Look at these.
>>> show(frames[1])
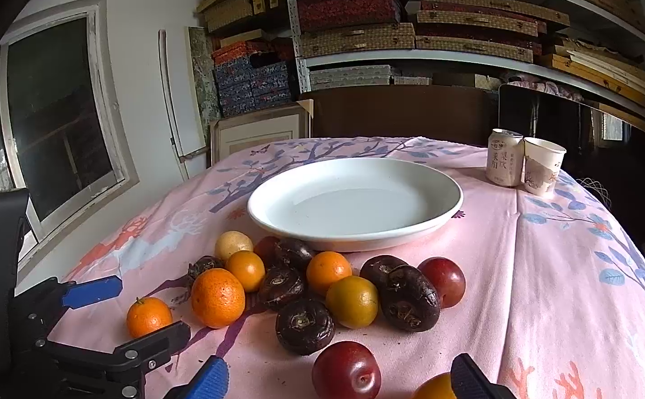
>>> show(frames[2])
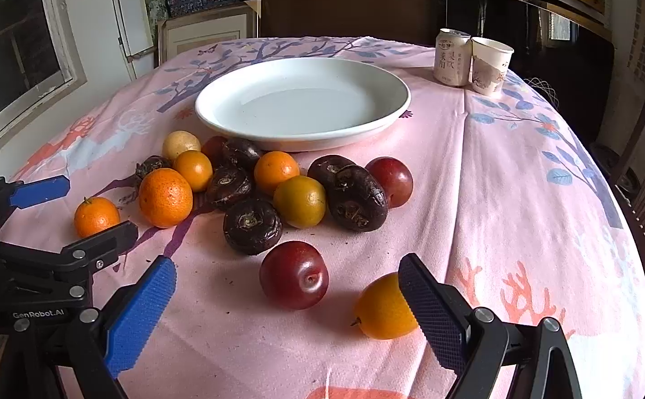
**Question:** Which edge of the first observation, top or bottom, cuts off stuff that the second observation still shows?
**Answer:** bottom

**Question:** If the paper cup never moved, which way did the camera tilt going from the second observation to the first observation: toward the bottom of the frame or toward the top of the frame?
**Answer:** toward the top of the frame

